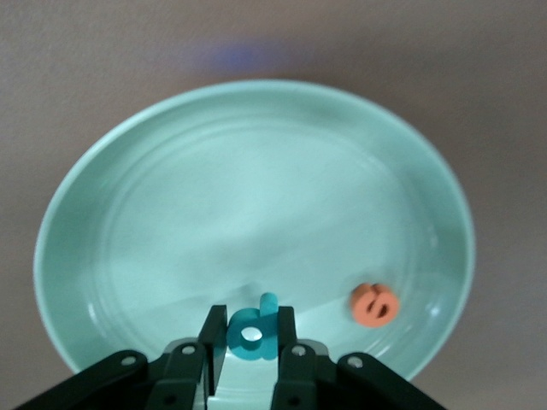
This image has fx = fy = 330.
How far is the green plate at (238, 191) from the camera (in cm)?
14.3
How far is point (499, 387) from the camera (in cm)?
23.3
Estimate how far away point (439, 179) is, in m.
0.142
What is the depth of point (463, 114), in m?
0.150
